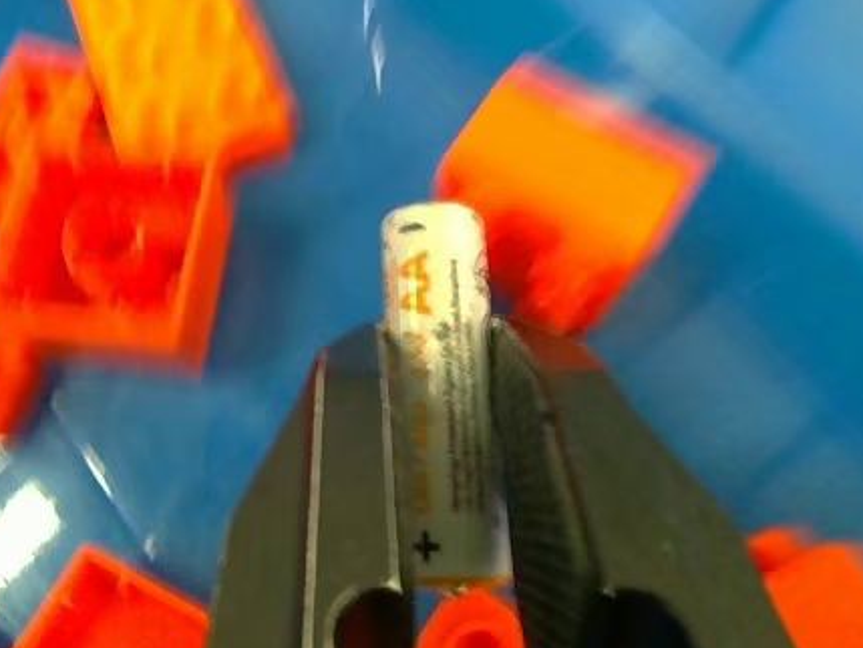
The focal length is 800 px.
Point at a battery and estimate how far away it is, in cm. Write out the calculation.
Position in the image: (435, 246)
Endpoints: (429, 203), (458, 584)
Span in the image = √((458 − 429)² + (584 − 203)²) = 382 px
True span ≈ 4.7 cm
Depth = focal length × true span ÷ span in the image = 800 × 4.7 ÷ 382 = 9.8 cm
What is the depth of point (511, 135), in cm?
12.7
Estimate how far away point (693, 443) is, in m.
0.13
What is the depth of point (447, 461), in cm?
9.2
